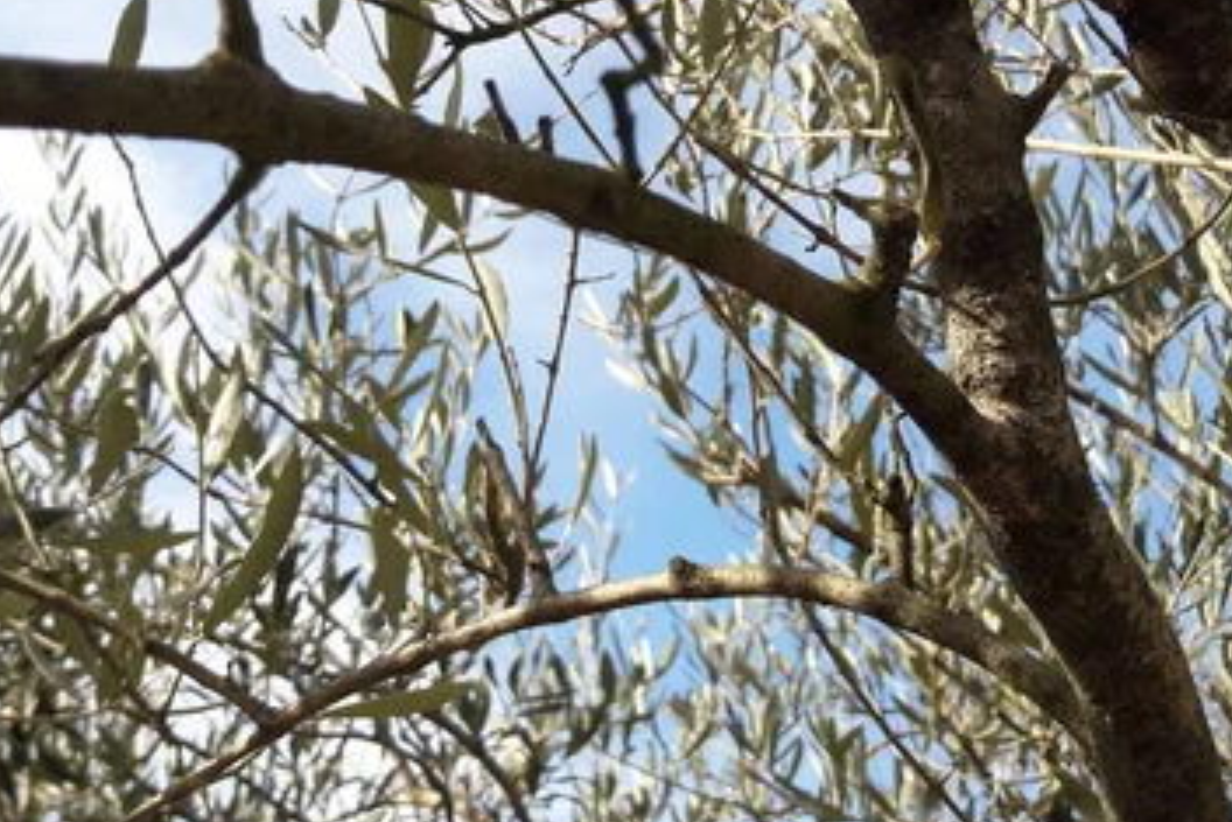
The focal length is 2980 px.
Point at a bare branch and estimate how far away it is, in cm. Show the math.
Pixel: (642, 596)
Edge pixels: (124, 820), (1055, 666)
Span in pixels = √((1055 − 124)² + (820 − 666)²) = 944 px
Physical span ≈ 36.0 cm
Distance = focal length × physical span ÷ span in pixels = 2980 × 36.0 ÷ 944 = 113.6 cm
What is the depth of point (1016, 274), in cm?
110.9
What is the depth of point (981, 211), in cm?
111.0
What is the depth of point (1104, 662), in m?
1.071
